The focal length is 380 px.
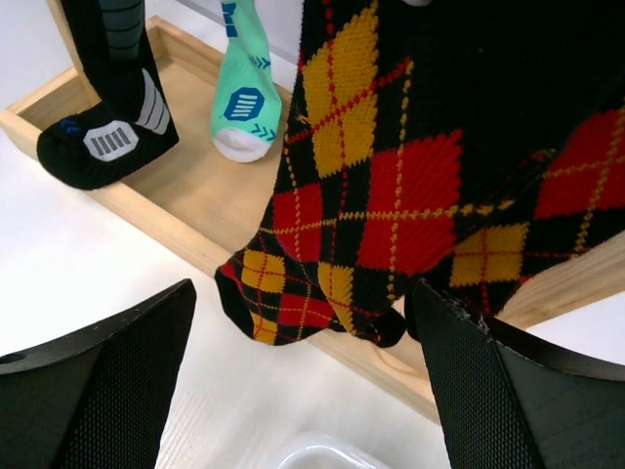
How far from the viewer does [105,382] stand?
0.083 metres

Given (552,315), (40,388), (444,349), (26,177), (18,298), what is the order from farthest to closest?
(26,177) > (18,298) > (552,315) > (444,349) > (40,388)

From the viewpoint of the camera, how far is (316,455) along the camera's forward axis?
247mm

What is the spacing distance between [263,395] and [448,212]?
0.990ft

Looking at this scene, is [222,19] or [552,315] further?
[222,19]

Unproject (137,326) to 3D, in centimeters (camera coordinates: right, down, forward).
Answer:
(-4.5, 2.3, 9.8)

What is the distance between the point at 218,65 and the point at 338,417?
1.420 feet

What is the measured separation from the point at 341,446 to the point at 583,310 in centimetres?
37.5

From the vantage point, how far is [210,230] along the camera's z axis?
0.417 m

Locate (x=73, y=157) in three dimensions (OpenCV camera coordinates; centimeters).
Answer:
(-22.9, -7.7, 36.4)

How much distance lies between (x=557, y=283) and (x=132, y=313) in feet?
1.028

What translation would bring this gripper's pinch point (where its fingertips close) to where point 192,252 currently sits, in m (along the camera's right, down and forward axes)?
(-0.111, -0.006, 0.219)

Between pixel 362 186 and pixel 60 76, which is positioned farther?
pixel 60 76

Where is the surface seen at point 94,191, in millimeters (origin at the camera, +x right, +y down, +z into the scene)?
(-225, -47, 392)

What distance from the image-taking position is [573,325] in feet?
1.454

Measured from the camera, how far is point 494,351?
8.6 centimetres

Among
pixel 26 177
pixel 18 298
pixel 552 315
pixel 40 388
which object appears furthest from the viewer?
pixel 26 177

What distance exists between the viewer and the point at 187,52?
0.498 meters

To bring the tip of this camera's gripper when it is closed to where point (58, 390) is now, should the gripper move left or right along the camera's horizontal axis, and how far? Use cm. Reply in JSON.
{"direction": "left", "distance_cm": 4.1}

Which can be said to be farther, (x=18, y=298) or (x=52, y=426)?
(x=18, y=298)

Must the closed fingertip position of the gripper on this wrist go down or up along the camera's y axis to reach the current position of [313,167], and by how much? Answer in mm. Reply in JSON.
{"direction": "up", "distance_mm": 46}

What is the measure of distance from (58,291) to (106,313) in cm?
5.2

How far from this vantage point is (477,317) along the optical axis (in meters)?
0.107

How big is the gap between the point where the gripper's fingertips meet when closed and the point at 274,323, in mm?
117

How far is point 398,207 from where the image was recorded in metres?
0.114

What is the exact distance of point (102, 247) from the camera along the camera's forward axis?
39.2 cm

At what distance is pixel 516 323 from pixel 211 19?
0.604 meters
